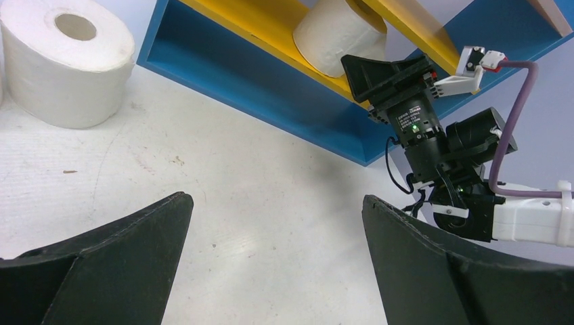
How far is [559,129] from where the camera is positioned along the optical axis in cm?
57.8

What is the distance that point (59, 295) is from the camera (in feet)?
0.211

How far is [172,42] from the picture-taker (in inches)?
19.52

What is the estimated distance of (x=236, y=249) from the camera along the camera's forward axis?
397mm

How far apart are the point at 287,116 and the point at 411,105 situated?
0.860 ft

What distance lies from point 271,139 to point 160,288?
441mm

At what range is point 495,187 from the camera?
34.3 cm

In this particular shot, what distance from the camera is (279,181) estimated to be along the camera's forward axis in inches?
19.89

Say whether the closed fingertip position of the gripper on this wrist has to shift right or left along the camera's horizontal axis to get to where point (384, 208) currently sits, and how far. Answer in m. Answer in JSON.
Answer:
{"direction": "right", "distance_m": 0.045}

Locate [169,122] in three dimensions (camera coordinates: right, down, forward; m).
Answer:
(-0.171, -0.064, 0.431)

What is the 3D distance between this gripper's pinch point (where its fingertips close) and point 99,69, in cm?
25.5

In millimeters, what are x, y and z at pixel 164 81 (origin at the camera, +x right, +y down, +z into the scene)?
(-192, -134, 462)

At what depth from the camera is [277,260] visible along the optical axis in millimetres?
425

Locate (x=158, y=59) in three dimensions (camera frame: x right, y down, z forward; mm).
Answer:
(-201, -169, 461)

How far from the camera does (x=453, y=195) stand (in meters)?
0.352

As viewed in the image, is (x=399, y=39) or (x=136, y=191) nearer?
(x=136, y=191)

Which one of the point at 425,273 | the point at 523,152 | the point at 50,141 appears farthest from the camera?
the point at 523,152

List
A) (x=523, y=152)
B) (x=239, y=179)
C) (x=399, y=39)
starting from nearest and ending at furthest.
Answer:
(x=239, y=179)
(x=523, y=152)
(x=399, y=39)

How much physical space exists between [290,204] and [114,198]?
0.262 metres

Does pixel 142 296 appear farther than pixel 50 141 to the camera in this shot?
No

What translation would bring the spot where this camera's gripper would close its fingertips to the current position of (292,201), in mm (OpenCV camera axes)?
(16, 43, 350)

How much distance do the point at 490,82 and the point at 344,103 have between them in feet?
1.086

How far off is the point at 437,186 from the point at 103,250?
379 mm

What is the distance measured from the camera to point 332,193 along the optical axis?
571mm

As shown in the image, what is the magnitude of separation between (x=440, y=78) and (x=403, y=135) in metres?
0.276

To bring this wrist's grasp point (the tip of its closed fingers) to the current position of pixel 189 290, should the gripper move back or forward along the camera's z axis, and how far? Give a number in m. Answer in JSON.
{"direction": "forward", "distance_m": 0.187}
